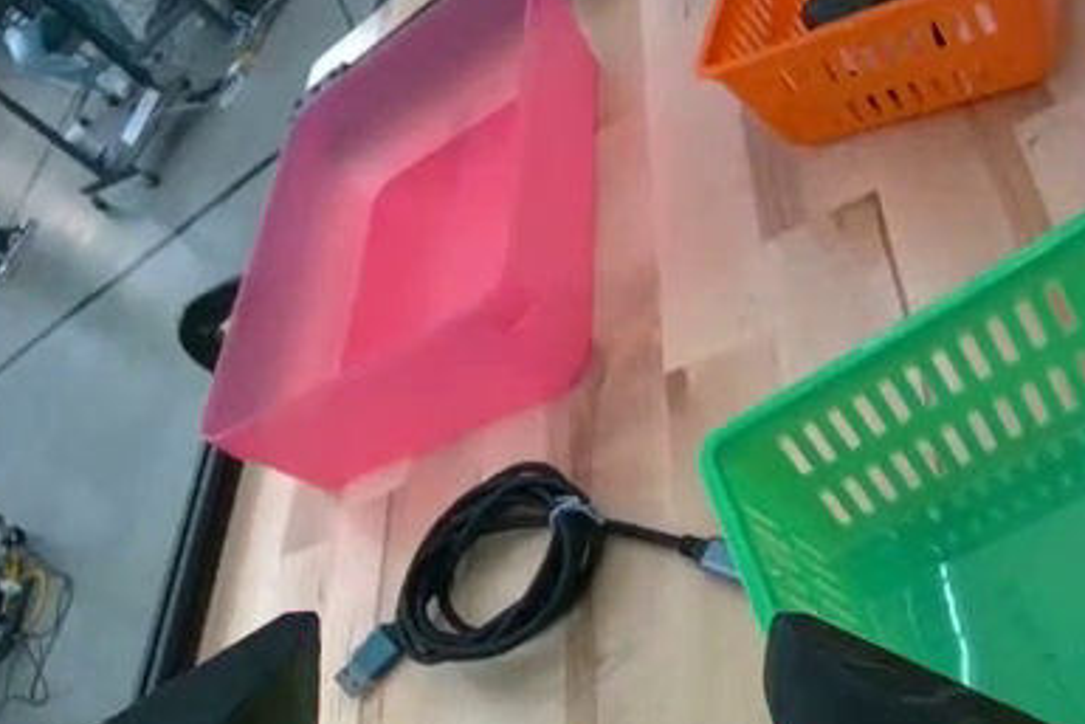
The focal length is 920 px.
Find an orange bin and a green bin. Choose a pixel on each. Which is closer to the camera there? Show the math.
Orange bin: at (948, 46), depth ≈ 29.2 cm
Green bin: at (1041, 494), depth ≈ 23.7 cm
Compare the depths: 23.7 < 29.2
Closer to the camera: green bin
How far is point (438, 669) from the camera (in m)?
0.355
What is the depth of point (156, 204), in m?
3.760
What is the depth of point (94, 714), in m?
2.232
